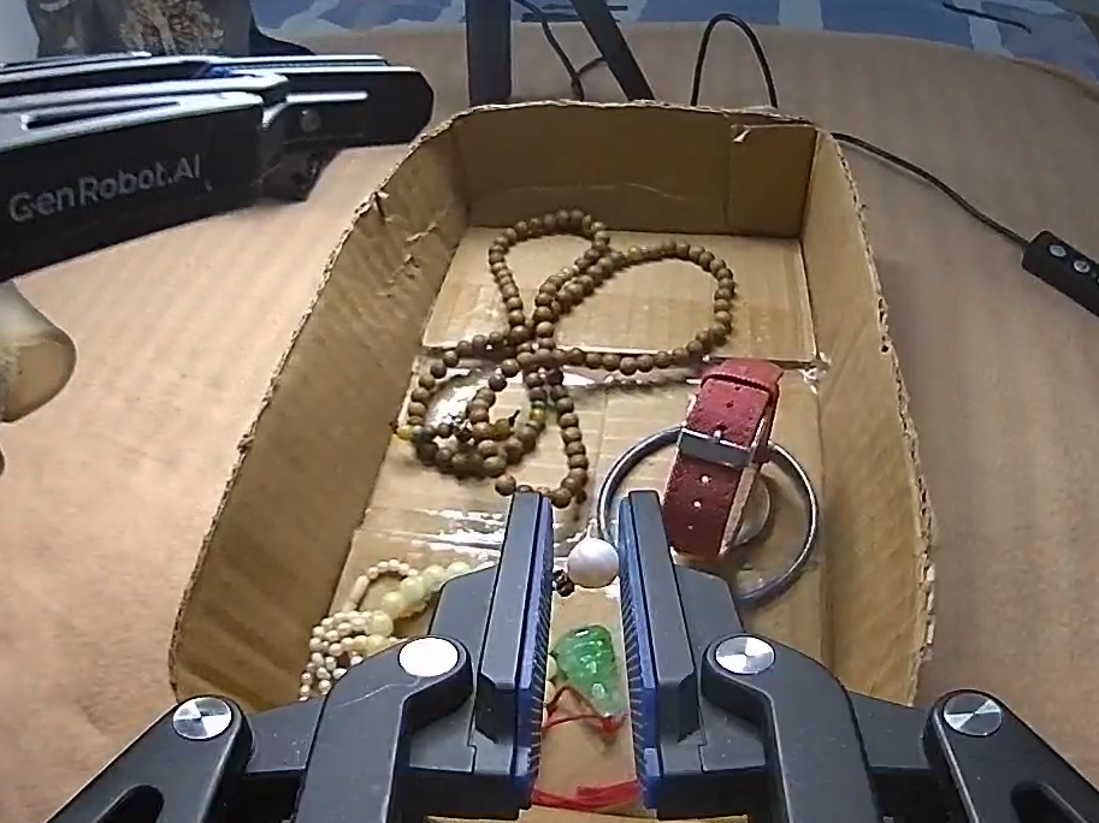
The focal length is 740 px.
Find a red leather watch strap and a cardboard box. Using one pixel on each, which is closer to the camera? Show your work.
Red leather watch strap: pixel (730, 421), depth ≈ 18.9 cm
Cardboard box: pixel (329, 491), depth ≈ 22.4 cm
Comparison: 18.9 < 22.4
Answer: red leather watch strap
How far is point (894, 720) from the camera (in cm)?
6.7
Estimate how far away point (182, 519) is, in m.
0.250
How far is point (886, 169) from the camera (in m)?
0.357
